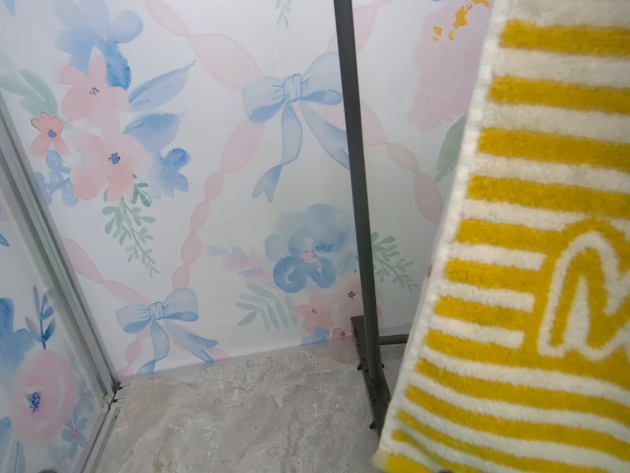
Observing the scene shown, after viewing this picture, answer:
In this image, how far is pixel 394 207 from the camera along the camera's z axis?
612 millimetres

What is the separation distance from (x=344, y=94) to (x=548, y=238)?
0.266 meters

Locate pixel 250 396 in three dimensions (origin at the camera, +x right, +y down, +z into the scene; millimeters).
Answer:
(-97, 221, 524)

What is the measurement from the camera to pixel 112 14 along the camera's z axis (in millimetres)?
459

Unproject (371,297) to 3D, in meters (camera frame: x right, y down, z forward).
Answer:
(0.062, 0.070, 0.454)

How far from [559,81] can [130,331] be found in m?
0.630

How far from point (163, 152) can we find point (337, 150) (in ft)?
0.824

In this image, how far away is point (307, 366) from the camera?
0.569 meters

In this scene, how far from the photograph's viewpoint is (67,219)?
1.690ft

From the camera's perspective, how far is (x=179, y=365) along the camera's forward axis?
24.66 inches

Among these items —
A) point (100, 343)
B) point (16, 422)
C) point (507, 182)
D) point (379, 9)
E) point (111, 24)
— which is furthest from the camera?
point (100, 343)

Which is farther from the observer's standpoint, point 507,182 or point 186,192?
point 186,192

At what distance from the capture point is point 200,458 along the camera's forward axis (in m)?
0.435

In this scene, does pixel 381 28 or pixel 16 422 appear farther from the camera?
pixel 381 28

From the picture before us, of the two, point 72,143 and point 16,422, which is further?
point 72,143

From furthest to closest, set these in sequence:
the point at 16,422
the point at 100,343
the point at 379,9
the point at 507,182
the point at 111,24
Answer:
1. the point at 100,343
2. the point at 379,9
3. the point at 111,24
4. the point at 16,422
5. the point at 507,182

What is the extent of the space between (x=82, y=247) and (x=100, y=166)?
0.124 m

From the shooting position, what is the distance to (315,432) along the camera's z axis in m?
0.459

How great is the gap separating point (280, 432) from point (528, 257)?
15.96 inches

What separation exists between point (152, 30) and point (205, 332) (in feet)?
1.398

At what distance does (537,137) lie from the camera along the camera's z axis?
5.75 inches

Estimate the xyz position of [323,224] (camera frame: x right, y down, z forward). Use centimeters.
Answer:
(0.8, -1.5, 59.9)

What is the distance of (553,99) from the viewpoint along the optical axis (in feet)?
0.469
